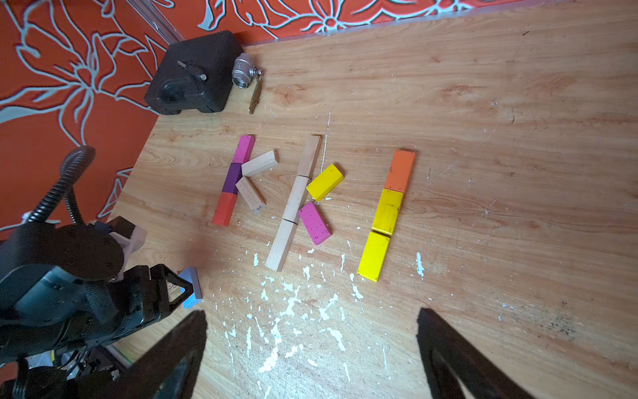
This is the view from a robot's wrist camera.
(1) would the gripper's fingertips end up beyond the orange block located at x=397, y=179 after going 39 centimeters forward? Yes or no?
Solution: Yes
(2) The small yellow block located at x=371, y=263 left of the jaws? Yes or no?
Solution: No
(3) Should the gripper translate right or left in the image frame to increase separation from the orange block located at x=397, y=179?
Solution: Left
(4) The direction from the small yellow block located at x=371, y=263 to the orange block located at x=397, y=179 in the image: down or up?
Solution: Up
